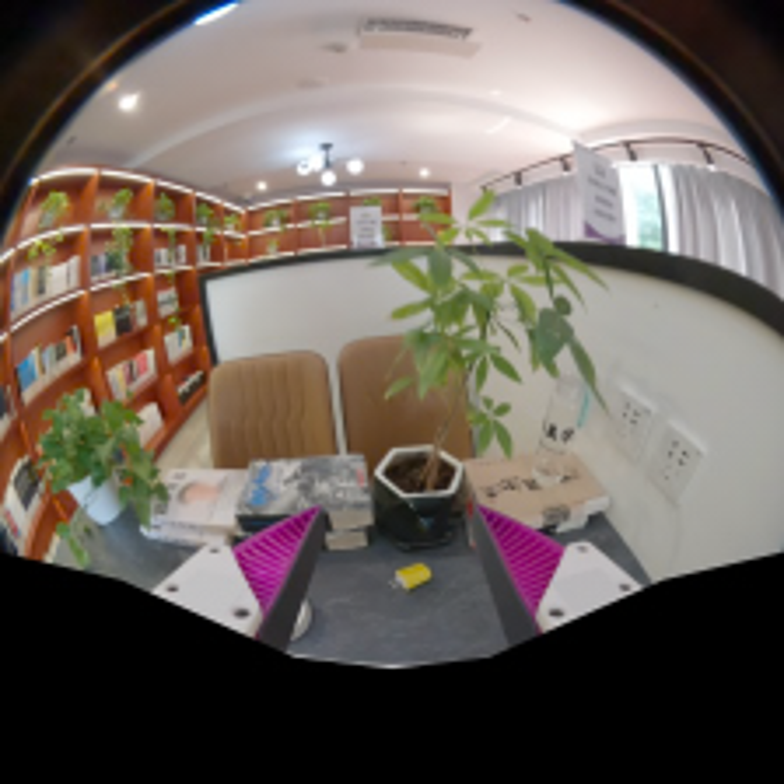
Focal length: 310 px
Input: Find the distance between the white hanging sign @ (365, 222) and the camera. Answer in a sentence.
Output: It's about 128.6 centimeters away.
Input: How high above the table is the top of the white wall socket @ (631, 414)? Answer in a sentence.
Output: Its top is 21.6 centimeters up.
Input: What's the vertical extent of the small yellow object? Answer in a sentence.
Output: It's 2.1 centimeters tall.
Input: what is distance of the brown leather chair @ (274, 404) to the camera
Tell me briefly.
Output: Roughly 89.1 centimeters from the viewpoint.
